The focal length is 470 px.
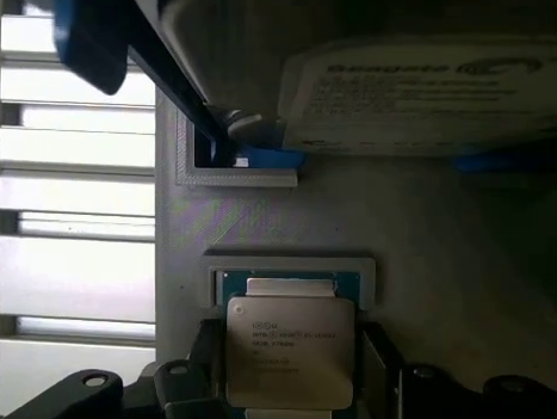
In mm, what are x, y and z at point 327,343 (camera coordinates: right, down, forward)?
(15, 41, 148)

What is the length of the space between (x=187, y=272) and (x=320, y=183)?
0.056m

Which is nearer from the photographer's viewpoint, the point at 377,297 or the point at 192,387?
the point at 192,387

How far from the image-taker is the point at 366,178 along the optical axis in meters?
0.164

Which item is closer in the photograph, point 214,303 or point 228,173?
point 228,173

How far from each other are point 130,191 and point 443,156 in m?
0.109

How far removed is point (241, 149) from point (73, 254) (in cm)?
7.7

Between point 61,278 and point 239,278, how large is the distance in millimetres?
70

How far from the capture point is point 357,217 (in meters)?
0.165

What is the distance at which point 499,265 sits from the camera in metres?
0.168

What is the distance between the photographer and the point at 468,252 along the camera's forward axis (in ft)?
0.548

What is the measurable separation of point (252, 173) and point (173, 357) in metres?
0.081

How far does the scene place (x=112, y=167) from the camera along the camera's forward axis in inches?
6.62

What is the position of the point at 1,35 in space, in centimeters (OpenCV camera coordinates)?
(-10.1, -6.4, 16.4)

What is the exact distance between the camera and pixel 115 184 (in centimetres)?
16.9

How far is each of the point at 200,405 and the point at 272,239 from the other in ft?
0.266

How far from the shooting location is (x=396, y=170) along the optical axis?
16.4cm

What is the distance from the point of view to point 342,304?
0.149 metres

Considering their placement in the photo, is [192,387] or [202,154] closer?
[192,387]

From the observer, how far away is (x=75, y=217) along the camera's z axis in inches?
6.70

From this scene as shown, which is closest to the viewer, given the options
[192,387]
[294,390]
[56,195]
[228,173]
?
[192,387]

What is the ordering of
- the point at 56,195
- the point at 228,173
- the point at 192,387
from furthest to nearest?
the point at 56,195, the point at 228,173, the point at 192,387

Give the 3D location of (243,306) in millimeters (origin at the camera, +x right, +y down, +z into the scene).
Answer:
(-11, 31, 149)
